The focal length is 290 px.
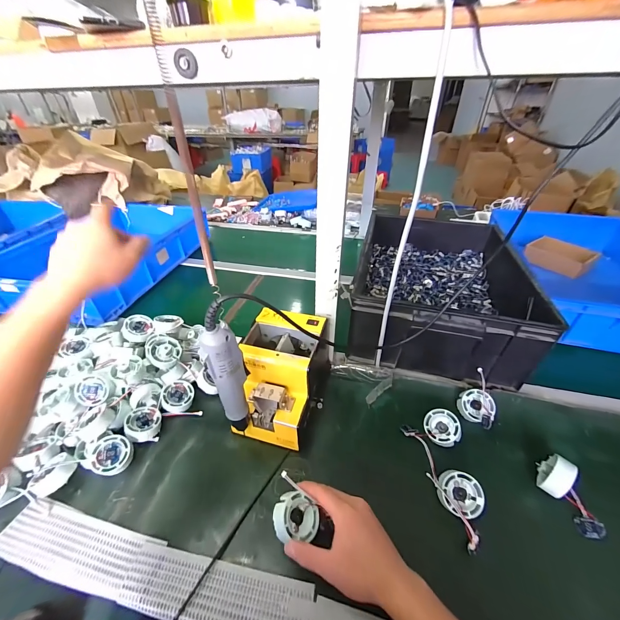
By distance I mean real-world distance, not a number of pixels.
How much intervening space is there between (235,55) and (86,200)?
114.2cm

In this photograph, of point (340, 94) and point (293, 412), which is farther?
point (293, 412)

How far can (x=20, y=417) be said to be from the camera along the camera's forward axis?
10.97 inches

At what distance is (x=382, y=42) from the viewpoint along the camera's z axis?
0.35 meters

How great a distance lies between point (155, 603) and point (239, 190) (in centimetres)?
260.8

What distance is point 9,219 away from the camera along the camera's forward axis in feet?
4.13

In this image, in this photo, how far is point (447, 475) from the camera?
0.41 m

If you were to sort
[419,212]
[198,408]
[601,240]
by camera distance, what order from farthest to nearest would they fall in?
[419,212] > [601,240] > [198,408]

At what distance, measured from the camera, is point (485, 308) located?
0.70m

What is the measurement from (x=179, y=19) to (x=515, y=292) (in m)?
0.75

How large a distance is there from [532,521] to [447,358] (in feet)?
0.87

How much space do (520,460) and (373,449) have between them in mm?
236

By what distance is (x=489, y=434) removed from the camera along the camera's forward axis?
0.49 meters

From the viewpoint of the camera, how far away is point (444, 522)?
40.6 centimetres

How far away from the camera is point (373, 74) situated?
36.5 centimetres

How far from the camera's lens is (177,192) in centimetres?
213.7

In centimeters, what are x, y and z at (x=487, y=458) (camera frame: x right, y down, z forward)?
(28.8, 24.0, 46.5)

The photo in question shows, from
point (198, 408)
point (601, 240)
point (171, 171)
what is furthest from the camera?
point (171, 171)

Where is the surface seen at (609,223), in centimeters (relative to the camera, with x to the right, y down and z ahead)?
(99.9, -28.9, 96.1)

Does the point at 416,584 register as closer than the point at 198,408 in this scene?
Yes

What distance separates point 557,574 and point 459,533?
0.400 ft

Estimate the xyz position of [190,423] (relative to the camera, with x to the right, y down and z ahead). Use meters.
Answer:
(-0.215, 0.204, 0.516)

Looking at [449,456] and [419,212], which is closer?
[449,456]
